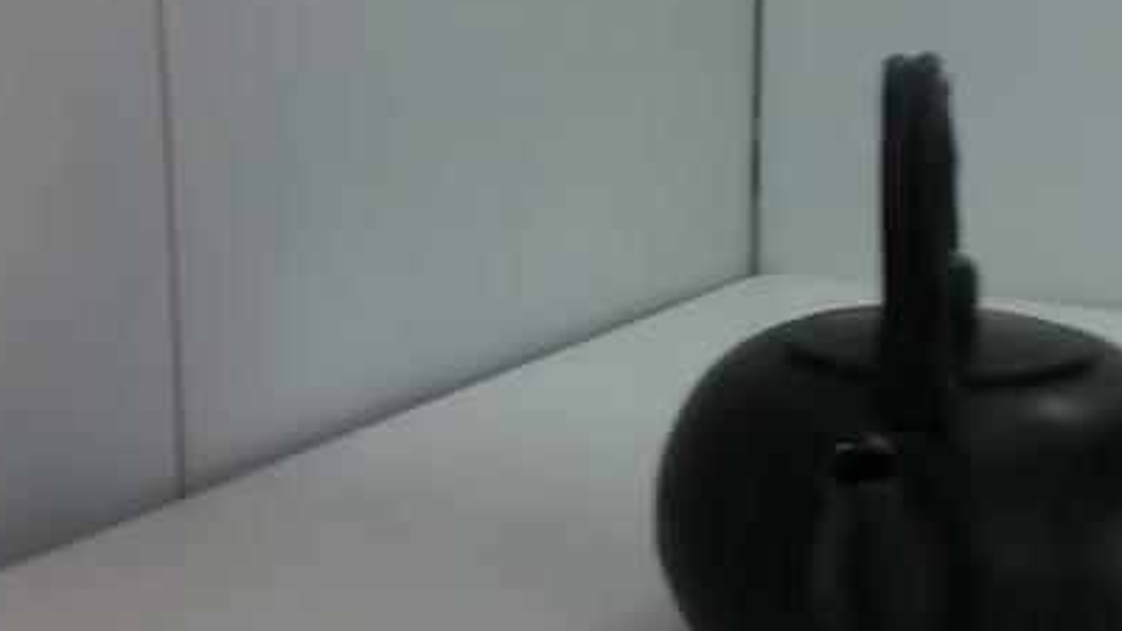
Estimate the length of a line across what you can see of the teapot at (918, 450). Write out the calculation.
Actual size ~ 11.7 cm
Opposite edges: (684, 617), (1082, 334)
Size in the image = sqrt((1082 - 684)**2 + (617 - 334)**2) = 488 px
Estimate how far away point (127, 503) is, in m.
0.579
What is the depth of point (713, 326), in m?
0.807
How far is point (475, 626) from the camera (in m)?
0.476
